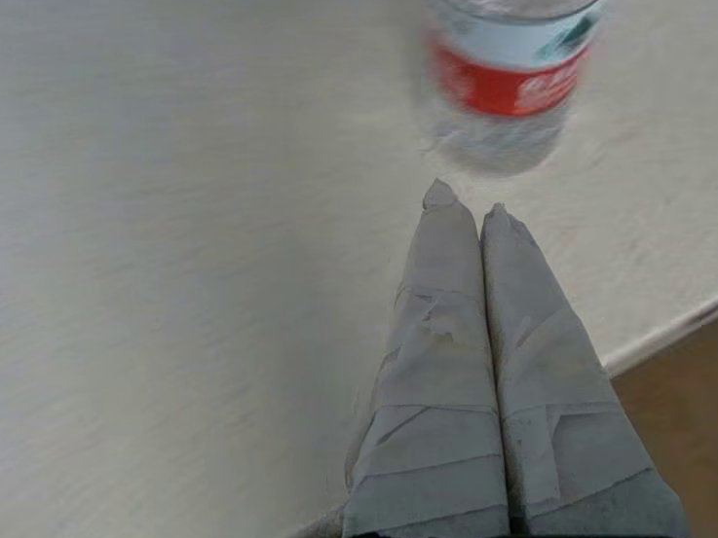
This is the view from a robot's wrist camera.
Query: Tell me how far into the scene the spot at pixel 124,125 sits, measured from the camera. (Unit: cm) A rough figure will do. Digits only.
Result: 30
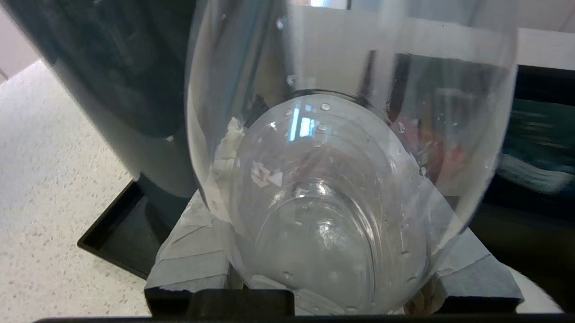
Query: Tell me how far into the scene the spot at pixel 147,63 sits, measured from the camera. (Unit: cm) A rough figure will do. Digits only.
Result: 12
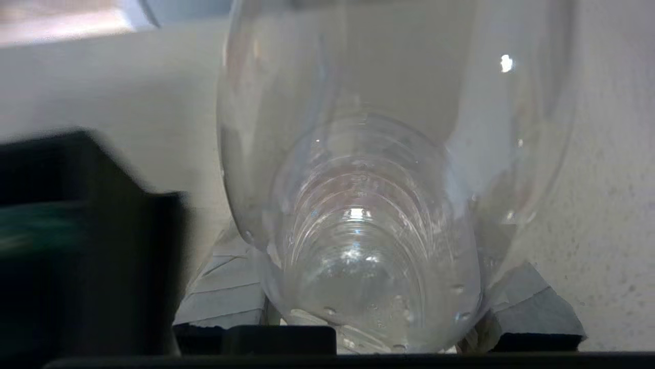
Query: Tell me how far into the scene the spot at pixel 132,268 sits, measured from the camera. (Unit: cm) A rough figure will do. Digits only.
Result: 19
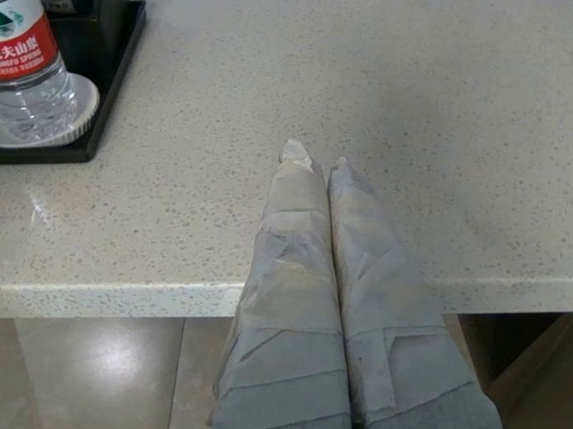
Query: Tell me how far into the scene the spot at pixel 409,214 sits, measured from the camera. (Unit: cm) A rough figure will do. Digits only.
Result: 35
